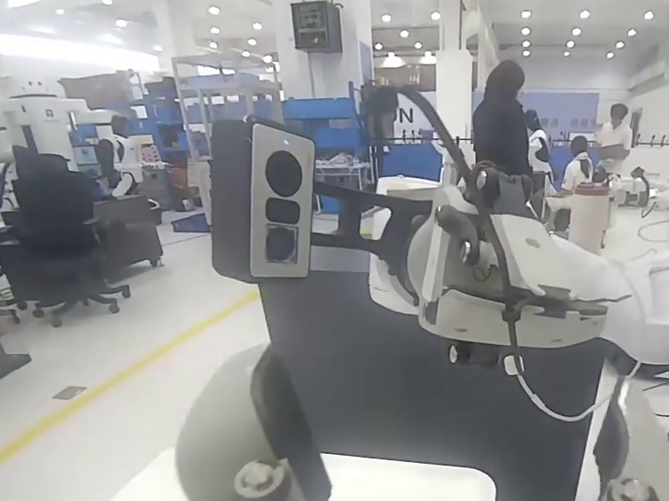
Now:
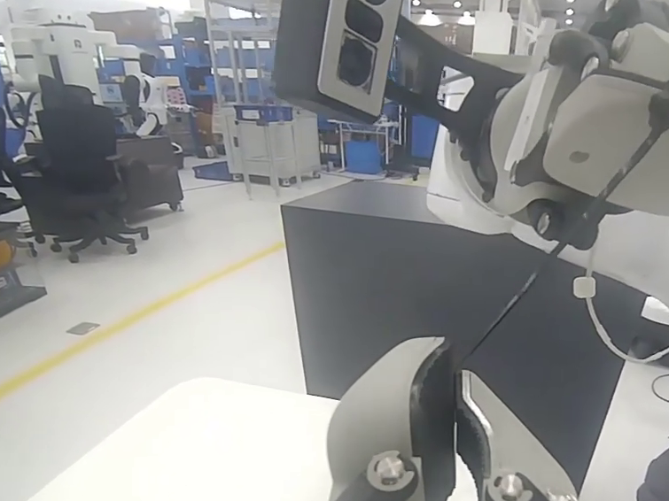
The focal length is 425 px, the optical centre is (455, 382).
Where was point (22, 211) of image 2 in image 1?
[3, 279]
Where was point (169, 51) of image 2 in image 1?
[141, 111]
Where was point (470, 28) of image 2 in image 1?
[432, 67]
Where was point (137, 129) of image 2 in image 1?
[113, 190]
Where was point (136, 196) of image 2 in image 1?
[116, 256]
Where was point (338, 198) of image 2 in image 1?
hidden
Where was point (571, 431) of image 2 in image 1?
[555, 457]
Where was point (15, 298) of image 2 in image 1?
[0, 368]
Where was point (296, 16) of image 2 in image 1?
[228, 181]
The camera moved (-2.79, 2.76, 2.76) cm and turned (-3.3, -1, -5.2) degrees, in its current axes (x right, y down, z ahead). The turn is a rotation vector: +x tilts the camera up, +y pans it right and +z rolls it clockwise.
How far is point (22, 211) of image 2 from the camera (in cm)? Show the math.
In image 1: (3, 279)
Lens distortion: too large to triangulate
Depth: about 302.8 cm
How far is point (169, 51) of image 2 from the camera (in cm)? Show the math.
In image 1: (141, 111)
Lens distortion: too large to triangulate
Depth: about 494.3 cm
